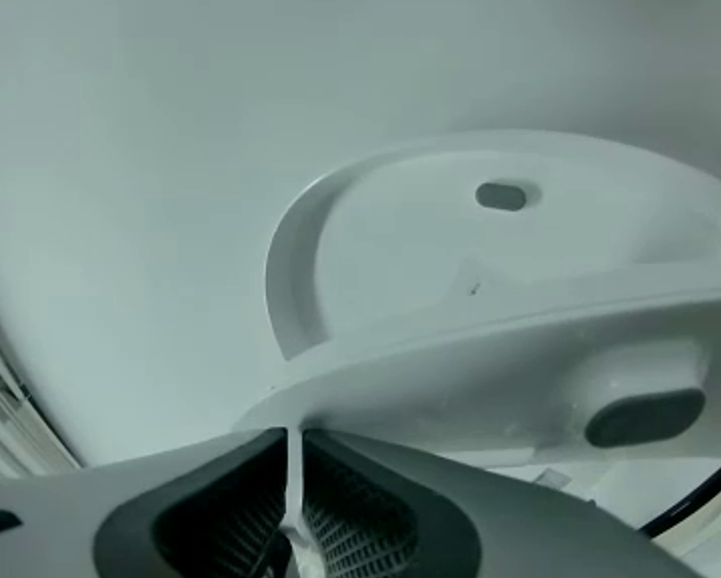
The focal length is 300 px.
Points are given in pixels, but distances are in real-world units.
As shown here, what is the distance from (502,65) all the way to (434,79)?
0.239 ft

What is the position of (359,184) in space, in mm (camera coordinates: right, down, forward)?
(1, -112, 317)

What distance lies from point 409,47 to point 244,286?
15.89 inches

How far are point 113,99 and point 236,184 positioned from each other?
314 millimetres

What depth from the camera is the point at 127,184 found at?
436mm

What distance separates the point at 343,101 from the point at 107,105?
1.475ft

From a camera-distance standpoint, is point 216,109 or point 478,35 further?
point 216,109

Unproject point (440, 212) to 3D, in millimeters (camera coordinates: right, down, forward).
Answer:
(79, -74, 297)

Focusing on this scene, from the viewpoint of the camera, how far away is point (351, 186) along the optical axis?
322 mm

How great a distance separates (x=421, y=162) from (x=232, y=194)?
273 mm

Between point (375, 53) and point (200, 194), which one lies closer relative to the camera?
point (375, 53)

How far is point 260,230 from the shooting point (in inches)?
16.42

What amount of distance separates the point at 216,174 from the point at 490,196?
1.196ft

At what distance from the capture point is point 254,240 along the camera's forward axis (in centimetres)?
42.8

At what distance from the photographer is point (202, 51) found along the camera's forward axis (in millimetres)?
323

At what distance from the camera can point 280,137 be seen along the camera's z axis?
35.3 cm

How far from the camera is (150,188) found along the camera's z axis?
1.424ft

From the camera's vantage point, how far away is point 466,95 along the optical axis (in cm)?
28.8

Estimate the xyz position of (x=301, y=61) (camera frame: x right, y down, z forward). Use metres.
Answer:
(-0.060, -0.272, 0.308)

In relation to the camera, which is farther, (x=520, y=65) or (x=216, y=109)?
(x=216, y=109)

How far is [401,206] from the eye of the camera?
1.011ft
